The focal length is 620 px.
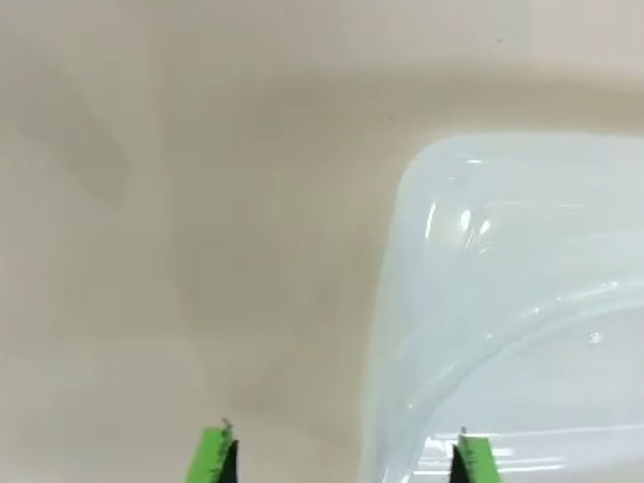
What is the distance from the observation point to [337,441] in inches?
9.84

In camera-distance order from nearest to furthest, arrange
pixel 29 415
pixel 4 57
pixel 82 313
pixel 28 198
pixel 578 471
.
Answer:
pixel 4 57, pixel 28 198, pixel 82 313, pixel 29 415, pixel 578 471

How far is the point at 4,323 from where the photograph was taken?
0.675ft

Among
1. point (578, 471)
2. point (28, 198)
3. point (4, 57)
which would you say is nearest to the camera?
point (4, 57)

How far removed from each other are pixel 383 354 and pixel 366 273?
3.7cm

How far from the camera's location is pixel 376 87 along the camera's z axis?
0.172 m

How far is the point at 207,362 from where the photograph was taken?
0.222 meters

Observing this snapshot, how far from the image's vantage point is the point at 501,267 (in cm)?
20.8

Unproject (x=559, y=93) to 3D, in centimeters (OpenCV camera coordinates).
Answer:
(7.1, -4.6, 17.5)

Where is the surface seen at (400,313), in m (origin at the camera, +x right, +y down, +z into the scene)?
(0.028, 0.025, 0.215)

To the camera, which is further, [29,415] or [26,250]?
[29,415]

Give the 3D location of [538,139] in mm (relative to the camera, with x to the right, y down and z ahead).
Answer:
(67, -33, 183)

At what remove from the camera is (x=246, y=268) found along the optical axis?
20.1 cm

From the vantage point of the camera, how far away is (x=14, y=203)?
0.181m

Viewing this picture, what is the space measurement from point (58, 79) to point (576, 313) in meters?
0.195

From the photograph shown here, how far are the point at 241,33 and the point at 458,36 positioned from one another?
5.9 cm

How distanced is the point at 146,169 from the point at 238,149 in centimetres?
2.8

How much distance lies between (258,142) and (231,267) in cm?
4.5

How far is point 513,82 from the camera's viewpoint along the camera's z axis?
173 mm

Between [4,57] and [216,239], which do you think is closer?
[4,57]

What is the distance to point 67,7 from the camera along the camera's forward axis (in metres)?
0.152

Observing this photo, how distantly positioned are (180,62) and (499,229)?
11.3cm

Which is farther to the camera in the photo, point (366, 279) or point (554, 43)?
point (366, 279)
